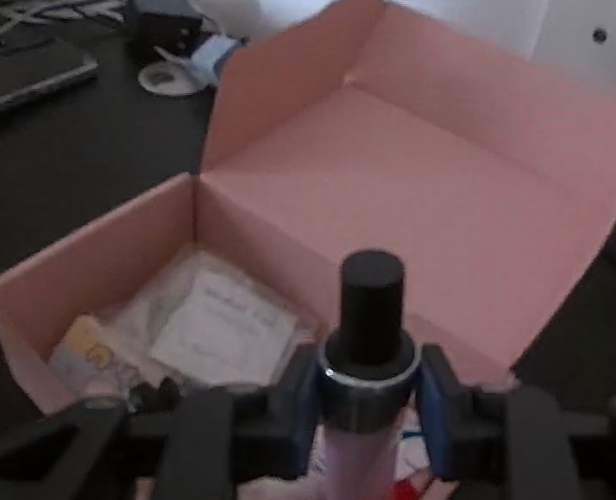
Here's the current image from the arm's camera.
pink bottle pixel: [358, 471]
